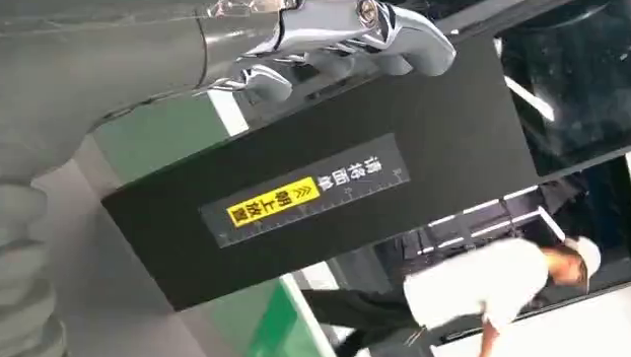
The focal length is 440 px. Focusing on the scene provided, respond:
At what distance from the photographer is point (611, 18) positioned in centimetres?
32.5

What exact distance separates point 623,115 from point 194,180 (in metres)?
0.388

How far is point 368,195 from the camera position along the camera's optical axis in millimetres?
403

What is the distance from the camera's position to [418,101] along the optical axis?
14.45 inches

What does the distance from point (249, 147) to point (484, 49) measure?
8.71 inches

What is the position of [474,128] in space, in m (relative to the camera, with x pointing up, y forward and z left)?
(0.043, 0.367, -0.138)

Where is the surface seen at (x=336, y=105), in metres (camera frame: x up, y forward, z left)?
(0.063, 0.379, -0.019)

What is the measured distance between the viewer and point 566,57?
0.339 metres

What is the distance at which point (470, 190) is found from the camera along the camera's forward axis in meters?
0.388

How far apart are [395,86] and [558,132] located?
14.7 centimetres

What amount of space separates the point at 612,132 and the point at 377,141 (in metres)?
0.201

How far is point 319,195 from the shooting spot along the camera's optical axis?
0.411 meters

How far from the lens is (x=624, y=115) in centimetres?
34.7

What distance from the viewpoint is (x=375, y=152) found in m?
0.388

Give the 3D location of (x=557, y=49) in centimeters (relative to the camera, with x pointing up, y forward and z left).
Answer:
(10.5, 33.8, -19.6)

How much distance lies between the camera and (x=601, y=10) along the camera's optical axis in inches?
12.75

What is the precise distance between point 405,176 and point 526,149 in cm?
10.8

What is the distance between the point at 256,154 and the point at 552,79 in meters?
0.265
